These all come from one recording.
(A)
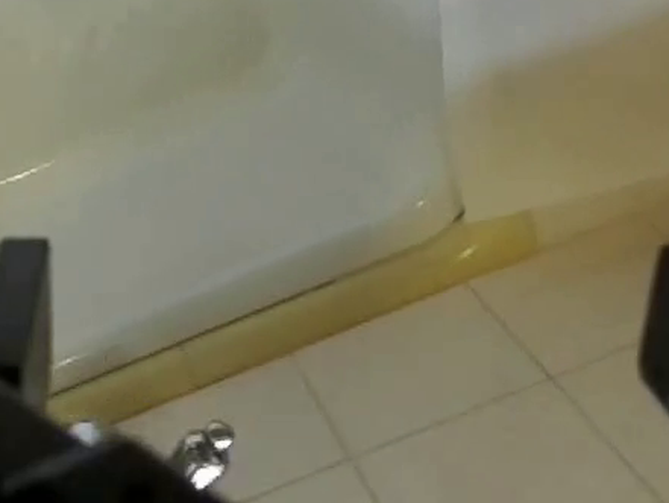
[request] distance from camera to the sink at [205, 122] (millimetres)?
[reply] 743mm
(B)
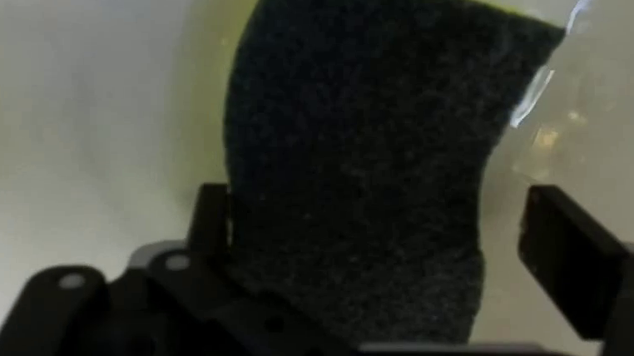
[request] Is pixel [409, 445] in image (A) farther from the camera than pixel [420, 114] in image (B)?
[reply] Yes
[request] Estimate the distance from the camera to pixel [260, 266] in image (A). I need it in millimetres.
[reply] 657mm
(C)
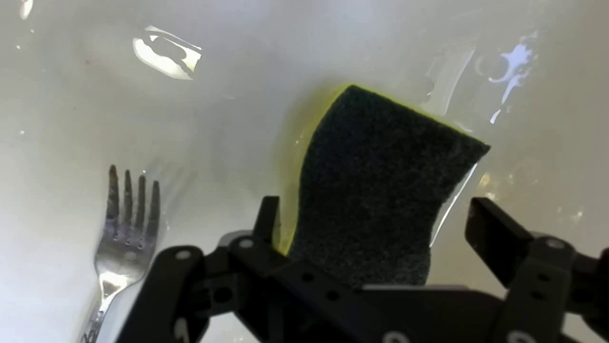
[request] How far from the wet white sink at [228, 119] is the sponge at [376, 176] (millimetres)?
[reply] 77mm
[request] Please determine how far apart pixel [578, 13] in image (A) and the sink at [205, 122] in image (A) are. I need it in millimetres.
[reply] 257mm
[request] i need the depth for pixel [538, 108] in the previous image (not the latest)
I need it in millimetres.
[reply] 178mm
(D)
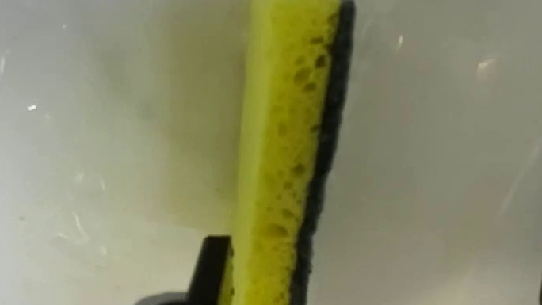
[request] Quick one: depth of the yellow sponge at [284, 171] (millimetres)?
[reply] 178mm
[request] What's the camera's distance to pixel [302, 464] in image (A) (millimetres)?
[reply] 577mm
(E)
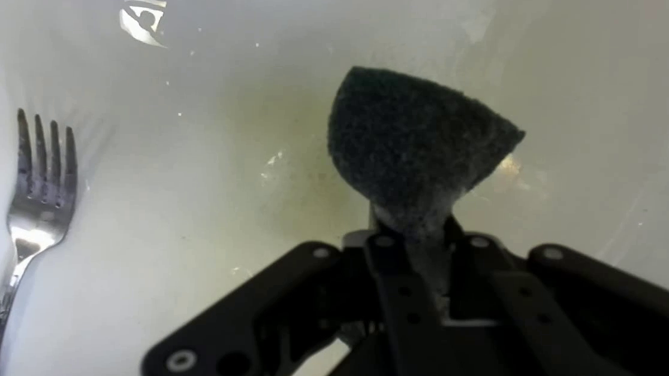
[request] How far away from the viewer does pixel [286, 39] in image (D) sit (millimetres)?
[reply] 169mm
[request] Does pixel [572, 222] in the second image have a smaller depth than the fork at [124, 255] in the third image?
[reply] Yes
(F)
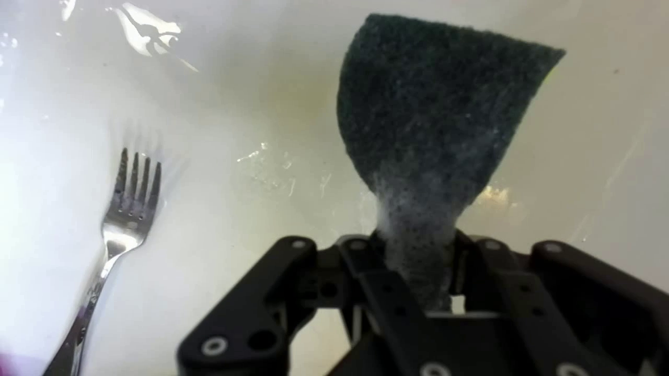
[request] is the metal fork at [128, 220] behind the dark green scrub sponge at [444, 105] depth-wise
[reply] Yes
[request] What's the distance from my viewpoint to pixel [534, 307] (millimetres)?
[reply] 90mm
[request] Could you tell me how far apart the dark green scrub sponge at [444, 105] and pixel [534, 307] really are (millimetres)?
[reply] 63mm
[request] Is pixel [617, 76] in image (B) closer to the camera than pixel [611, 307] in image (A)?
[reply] Yes
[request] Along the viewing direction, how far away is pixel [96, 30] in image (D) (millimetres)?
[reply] 213mm
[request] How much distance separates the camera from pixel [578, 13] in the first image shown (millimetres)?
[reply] 600mm
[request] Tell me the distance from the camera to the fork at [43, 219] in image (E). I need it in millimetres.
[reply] 205mm
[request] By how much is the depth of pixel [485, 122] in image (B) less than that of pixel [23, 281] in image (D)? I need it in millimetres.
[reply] 69mm
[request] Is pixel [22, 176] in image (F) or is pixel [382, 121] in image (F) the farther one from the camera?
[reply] Pixel [22, 176] in image (F)
